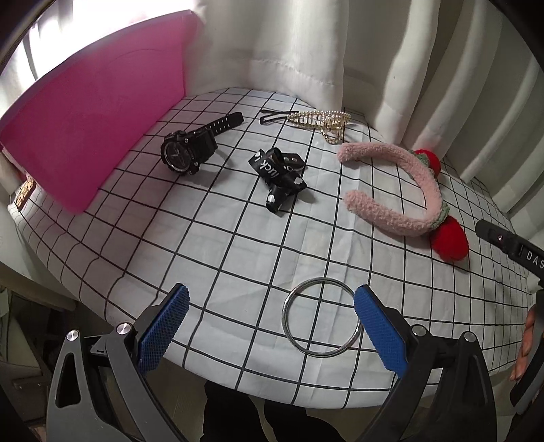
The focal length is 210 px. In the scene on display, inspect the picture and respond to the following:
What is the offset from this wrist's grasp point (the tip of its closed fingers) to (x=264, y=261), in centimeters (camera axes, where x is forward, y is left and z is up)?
(5.8, 0.7, 0.4)

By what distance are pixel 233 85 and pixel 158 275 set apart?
0.381 m

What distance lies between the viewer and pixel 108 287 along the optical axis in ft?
0.513

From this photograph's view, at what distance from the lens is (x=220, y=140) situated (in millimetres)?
265

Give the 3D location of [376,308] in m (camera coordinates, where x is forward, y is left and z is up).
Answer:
(0.083, -0.049, -0.038)

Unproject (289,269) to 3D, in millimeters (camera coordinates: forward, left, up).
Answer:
(186, -15, -37)

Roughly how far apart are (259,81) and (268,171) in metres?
0.266

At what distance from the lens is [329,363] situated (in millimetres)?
145

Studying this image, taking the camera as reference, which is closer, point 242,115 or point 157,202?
point 157,202

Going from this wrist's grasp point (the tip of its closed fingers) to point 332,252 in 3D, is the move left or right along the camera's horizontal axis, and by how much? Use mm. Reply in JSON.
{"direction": "right", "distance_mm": 59}

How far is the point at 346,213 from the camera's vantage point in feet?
0.722

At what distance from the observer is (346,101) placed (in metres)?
0.328

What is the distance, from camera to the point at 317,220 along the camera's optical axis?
0.211 meters

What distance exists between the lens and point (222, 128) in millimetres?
270

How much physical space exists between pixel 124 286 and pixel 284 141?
263 millimetres

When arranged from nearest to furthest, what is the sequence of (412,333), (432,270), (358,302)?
(412,333), (358,302), (432,270)

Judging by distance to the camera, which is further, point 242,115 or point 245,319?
point 242,115

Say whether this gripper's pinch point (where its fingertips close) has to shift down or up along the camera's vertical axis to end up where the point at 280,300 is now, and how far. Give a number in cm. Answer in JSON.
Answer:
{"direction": "down", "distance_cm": 2.8}

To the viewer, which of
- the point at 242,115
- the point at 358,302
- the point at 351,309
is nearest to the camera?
the point at 358,302

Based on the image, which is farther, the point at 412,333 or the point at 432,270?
the point at 432,270

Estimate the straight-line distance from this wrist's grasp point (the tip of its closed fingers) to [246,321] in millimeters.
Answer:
57

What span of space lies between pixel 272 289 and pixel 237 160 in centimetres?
16.0

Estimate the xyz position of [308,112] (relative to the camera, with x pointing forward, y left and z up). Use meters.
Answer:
(0.271, -0.053, 0.170)

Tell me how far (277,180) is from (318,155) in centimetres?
9.0

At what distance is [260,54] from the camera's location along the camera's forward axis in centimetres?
28.7

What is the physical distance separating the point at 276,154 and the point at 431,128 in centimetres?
26.8

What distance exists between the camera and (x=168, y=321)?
0.268 feet
